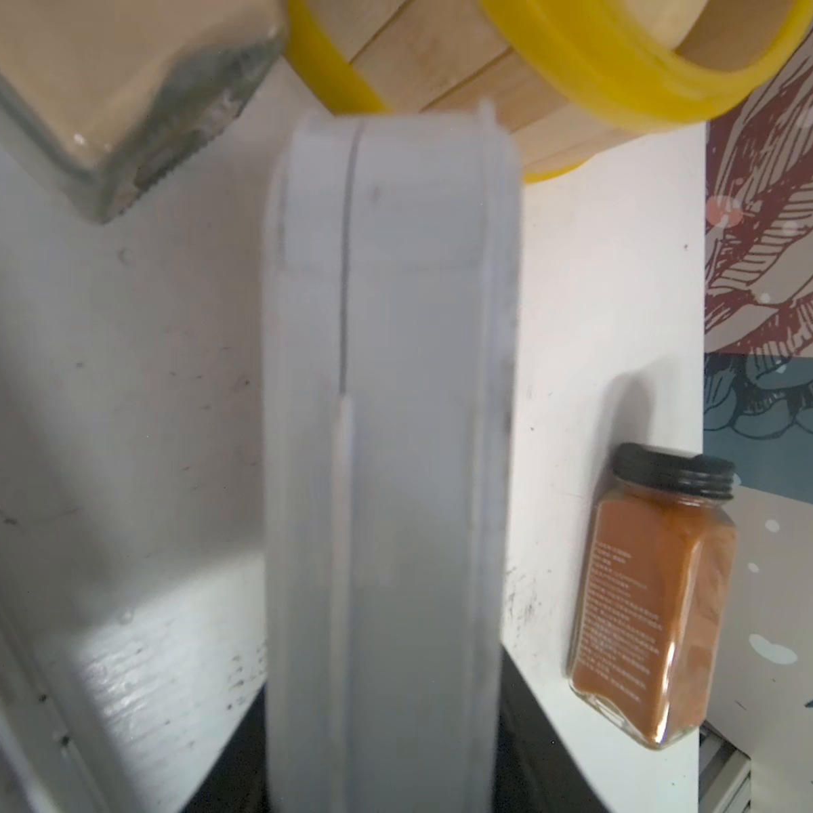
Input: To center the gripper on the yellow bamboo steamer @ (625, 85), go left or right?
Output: Should be right.
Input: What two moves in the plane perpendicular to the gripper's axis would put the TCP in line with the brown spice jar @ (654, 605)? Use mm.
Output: Go 103mm right and 60mm down.
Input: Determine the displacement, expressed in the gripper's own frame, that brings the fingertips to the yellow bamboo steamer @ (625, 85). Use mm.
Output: Move 44mm right, 99mm up and 42mm forward.
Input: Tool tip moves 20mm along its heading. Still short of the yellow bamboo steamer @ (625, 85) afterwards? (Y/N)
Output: Y.
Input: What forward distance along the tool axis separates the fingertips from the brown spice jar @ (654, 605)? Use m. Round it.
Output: Around 0.07m forward.
